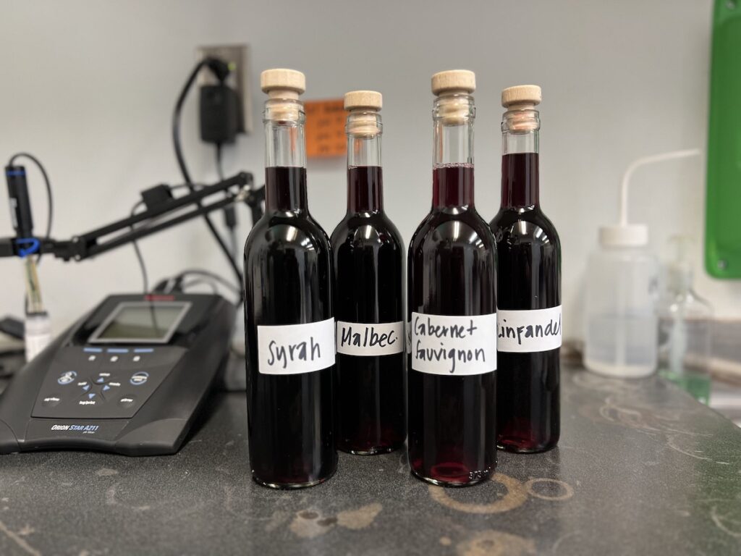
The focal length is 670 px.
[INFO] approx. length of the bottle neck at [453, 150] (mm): 81
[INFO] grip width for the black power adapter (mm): 48
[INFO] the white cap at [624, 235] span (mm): 52
